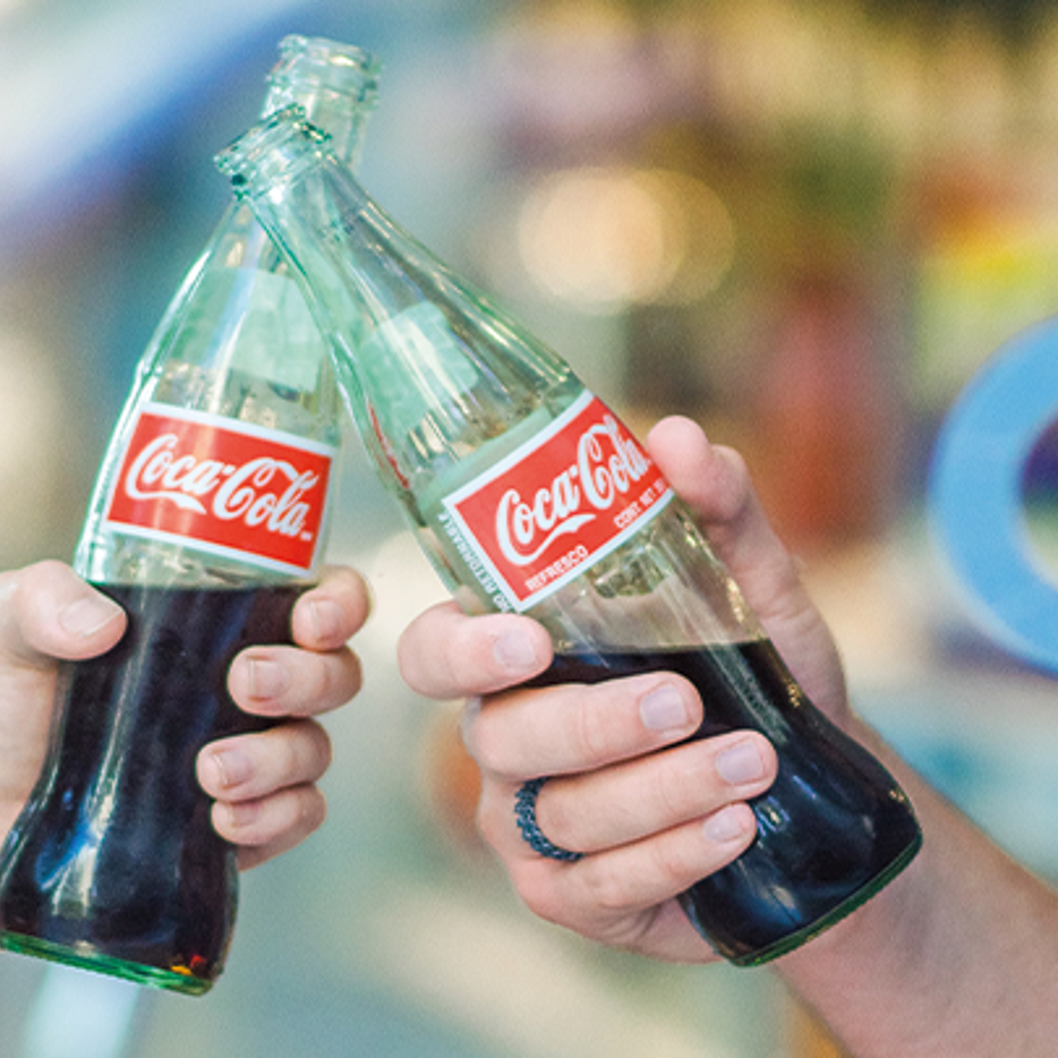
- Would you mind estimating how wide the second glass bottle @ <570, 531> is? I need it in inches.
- It measures about 2.3 inches.
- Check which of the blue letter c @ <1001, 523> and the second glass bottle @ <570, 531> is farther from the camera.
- The blue letter c is further away.
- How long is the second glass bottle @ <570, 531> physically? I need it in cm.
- I'd guess 24.5 centimetres.
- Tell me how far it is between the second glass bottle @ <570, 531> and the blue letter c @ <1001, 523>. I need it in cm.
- I get 43.9 centimetres.
